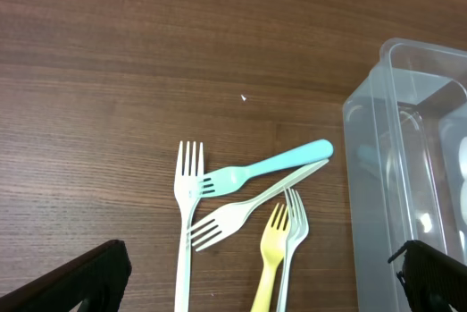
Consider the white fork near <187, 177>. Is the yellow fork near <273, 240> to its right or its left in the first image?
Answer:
right
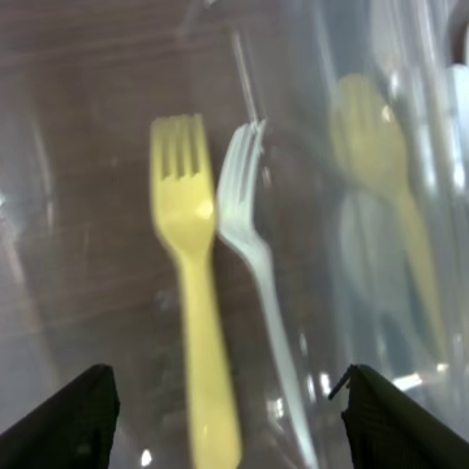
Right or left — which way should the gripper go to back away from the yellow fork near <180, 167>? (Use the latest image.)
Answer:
right
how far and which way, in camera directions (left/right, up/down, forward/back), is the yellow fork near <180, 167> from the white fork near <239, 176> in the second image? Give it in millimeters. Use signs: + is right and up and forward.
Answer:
(-26, 3, -7)
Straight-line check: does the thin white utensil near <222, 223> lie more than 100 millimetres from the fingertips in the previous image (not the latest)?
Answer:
Yes
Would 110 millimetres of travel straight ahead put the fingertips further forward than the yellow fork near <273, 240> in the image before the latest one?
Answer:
No
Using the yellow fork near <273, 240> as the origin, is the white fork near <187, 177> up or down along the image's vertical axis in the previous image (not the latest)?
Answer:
up
